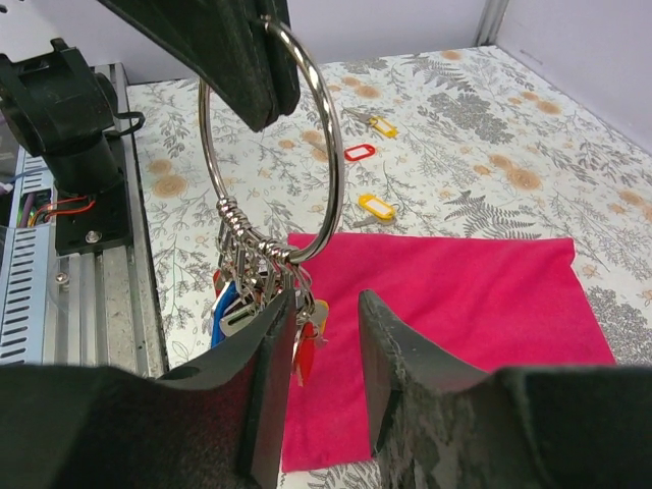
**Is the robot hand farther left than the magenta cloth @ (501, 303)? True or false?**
True

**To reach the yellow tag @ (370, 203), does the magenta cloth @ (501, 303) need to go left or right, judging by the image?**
Left

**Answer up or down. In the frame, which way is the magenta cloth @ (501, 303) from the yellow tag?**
Down

